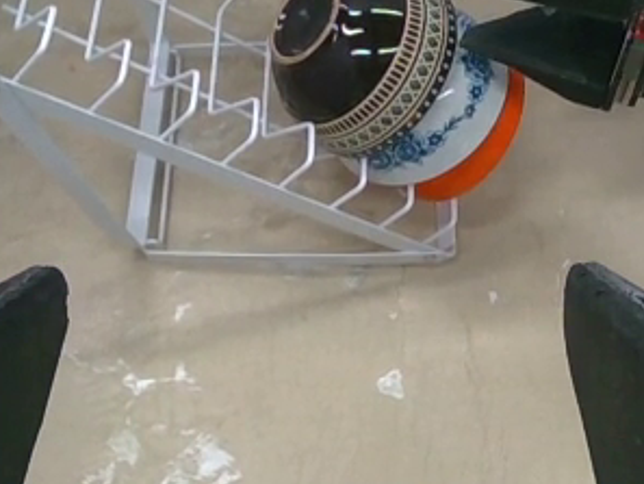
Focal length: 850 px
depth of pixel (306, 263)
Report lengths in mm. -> I'd estimate 536 mm.
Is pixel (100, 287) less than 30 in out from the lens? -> yes
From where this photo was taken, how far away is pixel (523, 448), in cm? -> About 49.3 cm from the camera.
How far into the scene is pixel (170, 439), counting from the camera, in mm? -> Roughly 494 mm from the viewpoint.
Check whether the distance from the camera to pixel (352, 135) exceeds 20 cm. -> yes
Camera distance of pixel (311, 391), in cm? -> 50.5 cm from the camera.
